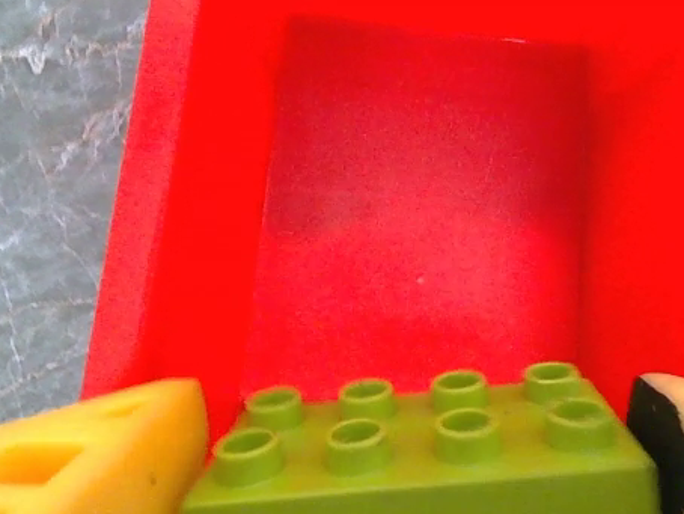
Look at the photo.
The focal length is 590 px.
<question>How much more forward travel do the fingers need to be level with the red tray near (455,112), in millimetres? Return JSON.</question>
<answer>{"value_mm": 109}</answer>
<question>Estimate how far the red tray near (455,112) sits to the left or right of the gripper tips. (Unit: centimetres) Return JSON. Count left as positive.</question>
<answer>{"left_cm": -1.4}</answer>
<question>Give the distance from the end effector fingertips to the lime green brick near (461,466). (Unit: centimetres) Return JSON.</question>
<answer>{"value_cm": 1.8}</answer>
